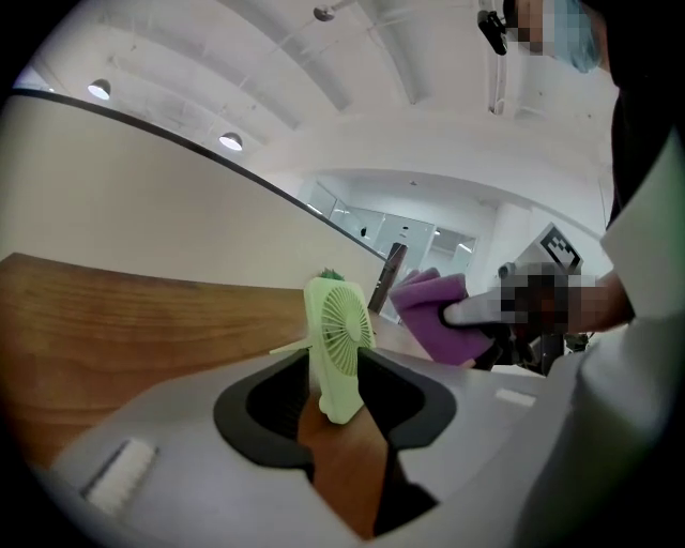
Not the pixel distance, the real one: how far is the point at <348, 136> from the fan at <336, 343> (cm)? Roughly 321.1 cm
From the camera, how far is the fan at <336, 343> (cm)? Roughly 17.2 cm
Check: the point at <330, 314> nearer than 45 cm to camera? Yes
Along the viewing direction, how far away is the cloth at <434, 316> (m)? Roughly 0.137 m
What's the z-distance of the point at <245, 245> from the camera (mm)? Roughly 354 mm
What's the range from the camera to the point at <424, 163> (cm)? Roughly 158.6 cm
